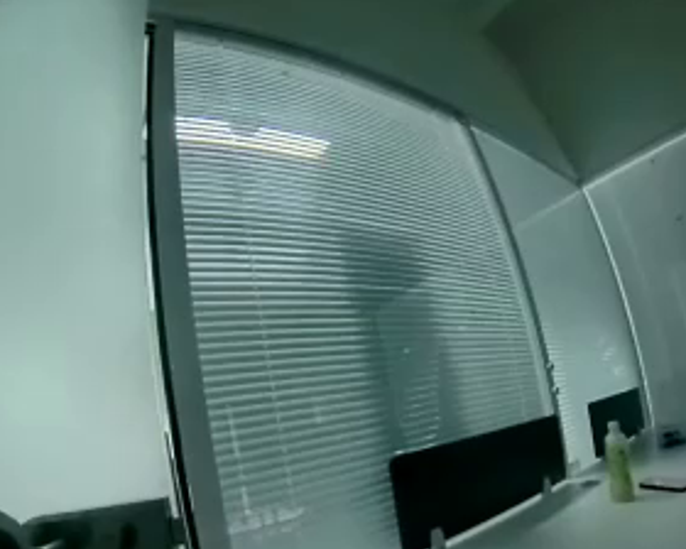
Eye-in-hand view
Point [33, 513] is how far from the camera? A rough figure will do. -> The depth is 37 cm.
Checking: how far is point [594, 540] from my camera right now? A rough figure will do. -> About 54 cm from the camera.
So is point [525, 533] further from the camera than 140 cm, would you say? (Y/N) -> N
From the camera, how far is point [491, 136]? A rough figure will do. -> Somewhere near 174 cm.
